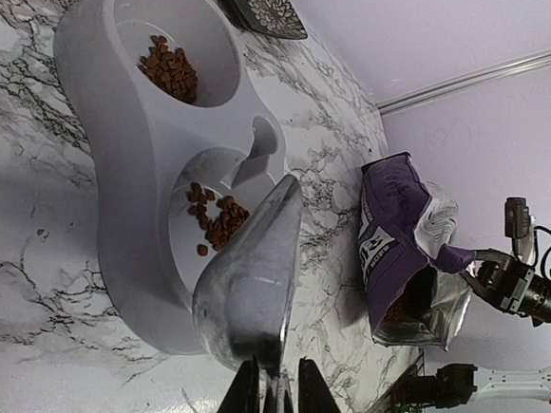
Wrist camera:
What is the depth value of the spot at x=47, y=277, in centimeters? About 14.5 centimeters from the camera.
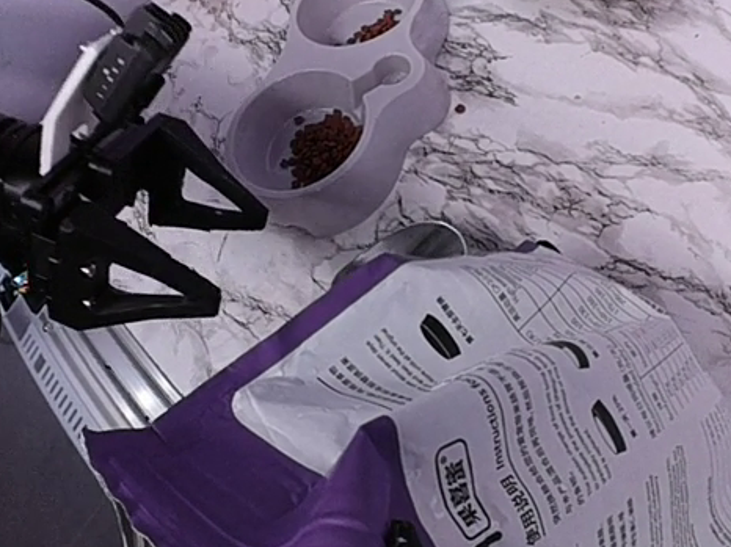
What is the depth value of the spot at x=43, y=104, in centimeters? About 67.7 centimeters from the camera.
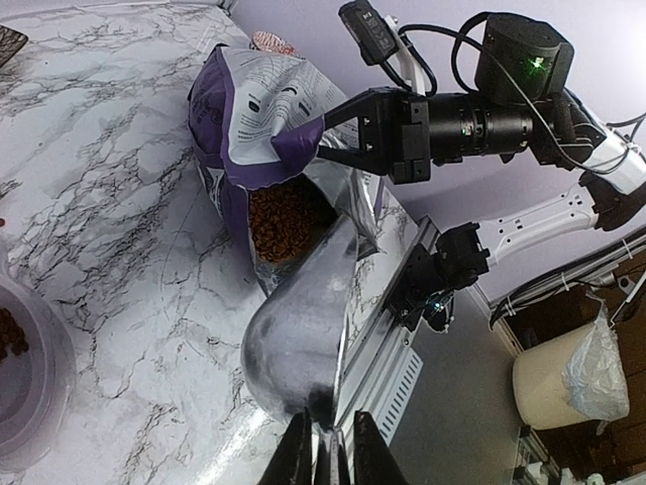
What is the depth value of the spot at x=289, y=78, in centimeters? About 33.5 centimeters from the camera.
